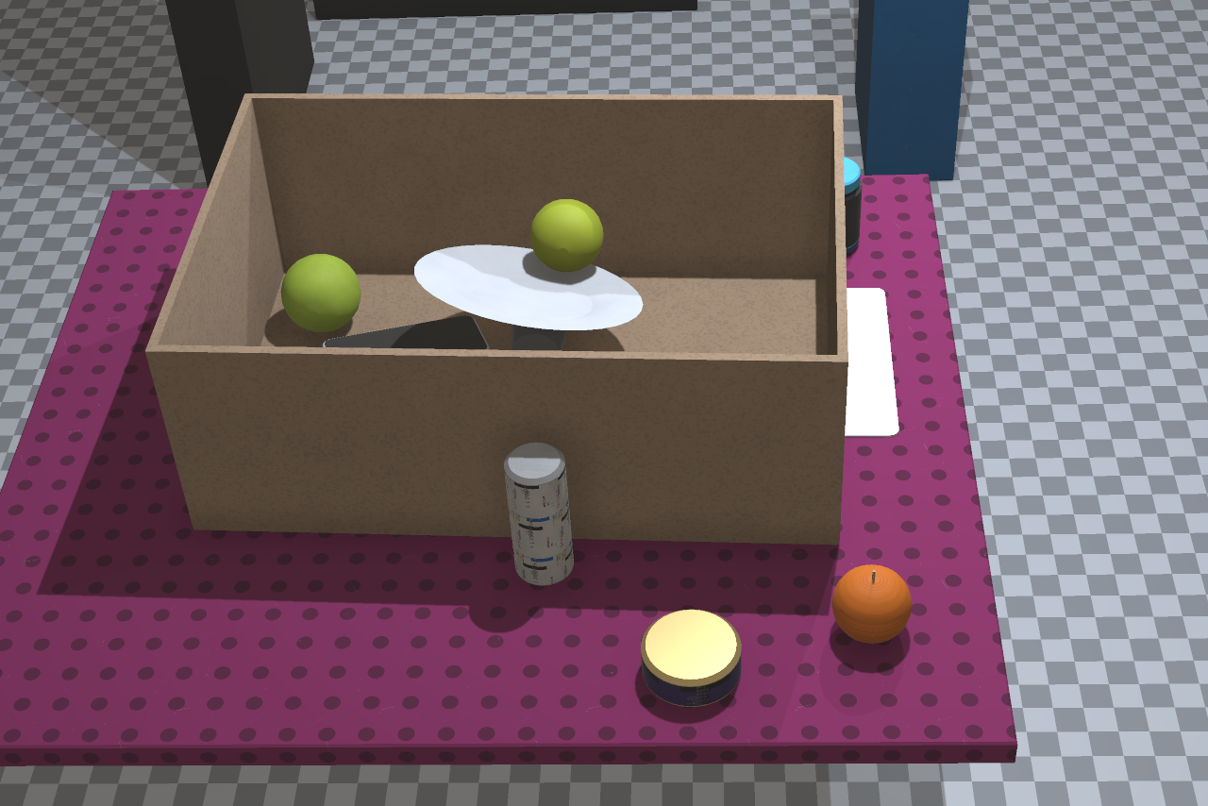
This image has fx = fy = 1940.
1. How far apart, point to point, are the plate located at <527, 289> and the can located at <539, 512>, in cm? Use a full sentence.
The distance separating the plate located at <527, 289> and the can located at <539, 512> is roughly 31 centimetres.
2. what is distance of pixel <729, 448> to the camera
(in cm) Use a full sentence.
Measured from the camera, pixel <729, 448> is 169 centimetres away.
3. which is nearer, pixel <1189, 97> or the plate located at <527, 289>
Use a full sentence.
Of the two, pixel <1189, 97> and the plate located at <527, 289>, the one nearest the camera is the plate located at <527, 289>.
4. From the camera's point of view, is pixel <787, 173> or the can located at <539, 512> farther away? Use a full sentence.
Of the two, the can located at <539, 512> and pixel <787, 173>, the farther is pixel <787, 173>.
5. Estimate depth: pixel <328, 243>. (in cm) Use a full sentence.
Pixel <328, 243> sits 207 centimetres from the camera.
